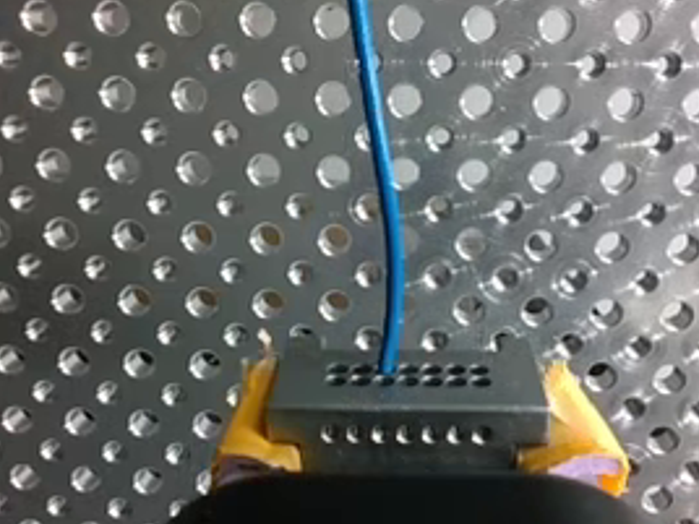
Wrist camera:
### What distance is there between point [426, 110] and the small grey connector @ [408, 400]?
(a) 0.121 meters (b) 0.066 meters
(a) 0.121 meters

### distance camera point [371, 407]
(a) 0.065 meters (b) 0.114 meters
(b) 0.114 meters

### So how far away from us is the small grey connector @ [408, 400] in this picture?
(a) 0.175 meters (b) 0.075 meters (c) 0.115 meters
(c) 0.115 meters

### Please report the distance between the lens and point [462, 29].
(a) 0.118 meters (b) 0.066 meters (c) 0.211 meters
(c) 0.211 meters

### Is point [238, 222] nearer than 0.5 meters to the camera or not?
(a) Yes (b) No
(a) Yes

